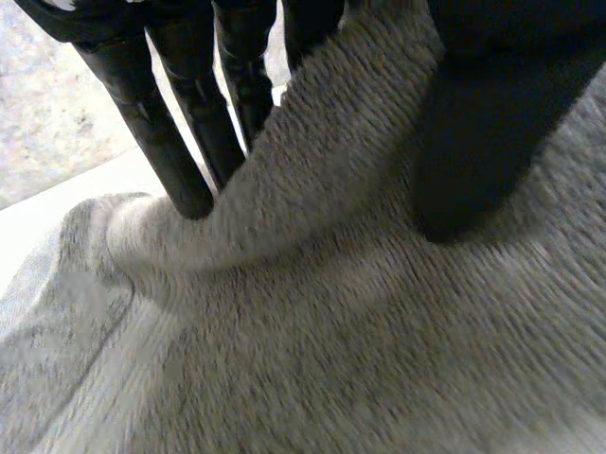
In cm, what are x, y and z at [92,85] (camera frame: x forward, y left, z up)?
(61.9, 35.5, 24.3)

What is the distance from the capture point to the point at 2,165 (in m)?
0.535

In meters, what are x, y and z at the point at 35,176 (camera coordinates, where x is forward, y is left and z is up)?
(0.568, 0.414, 0.083)

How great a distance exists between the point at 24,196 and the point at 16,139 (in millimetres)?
84

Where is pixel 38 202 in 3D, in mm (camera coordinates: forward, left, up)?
(506, 365, 38)

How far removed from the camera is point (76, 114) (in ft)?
1.981

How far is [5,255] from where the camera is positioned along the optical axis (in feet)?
1.071

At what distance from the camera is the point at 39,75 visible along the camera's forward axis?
560mm

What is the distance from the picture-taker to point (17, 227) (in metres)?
0.408

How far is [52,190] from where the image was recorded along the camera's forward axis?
553mm

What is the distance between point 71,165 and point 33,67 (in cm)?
14.9

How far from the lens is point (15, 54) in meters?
0.537

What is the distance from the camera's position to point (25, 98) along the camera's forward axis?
0.549 meters

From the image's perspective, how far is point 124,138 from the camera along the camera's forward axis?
669 millimetres
